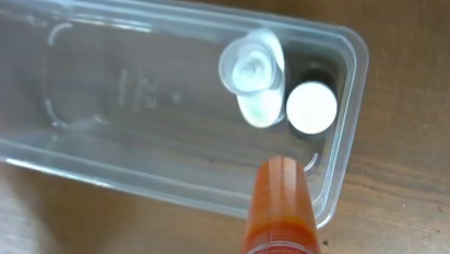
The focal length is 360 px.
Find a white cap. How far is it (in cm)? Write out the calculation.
Pixel: (311, 106)
Edge pixels: (311, 81), (311, 134)
Size in the image = 134 − 81 = 53 px
Actual size ≈ 3.1 cm
Distance from the camera = focal length × actual size / size in the image = 360 × 3.1 / 53 = 21.1 cm
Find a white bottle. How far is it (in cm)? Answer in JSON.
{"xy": [255, 74], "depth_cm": 18.4}
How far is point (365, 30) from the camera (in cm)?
30.2
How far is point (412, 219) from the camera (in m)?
0.326
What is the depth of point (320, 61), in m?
0.312
